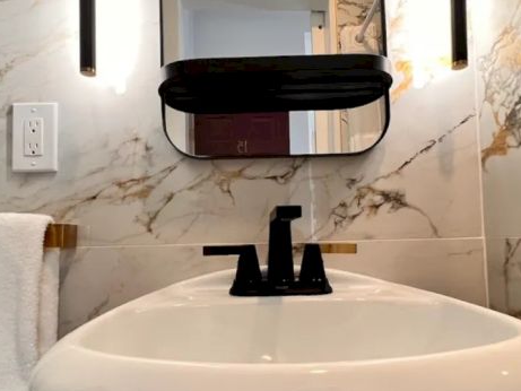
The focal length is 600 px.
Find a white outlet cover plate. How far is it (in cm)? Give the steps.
Location: (46, 139)
Edges: (35, 103), (35, 172)
Size in the image = 172 − 103 = 69 px
Actual size ≈ 11.6 cm
Depth = focal length × actual size ÷ size in the image = 600 × 11.6 ÷ 69 = 100.9 cm
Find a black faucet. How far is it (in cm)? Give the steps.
Location: (276, 262)
Edges: (203, 254), (322, 266)
Size in the image = √((322 − 203)² + (266 − 254)²) = 120 px
Actual size ≈ 17.8 cm
Depth = focal length × actual size ÷ size in the image = 600 × 17.8 ÷ 120 = 89.0 cm
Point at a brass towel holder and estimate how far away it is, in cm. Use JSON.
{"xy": [49, 241], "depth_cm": 91.9}
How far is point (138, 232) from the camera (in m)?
1.00
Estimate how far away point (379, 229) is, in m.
1.01
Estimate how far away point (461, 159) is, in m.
1.01
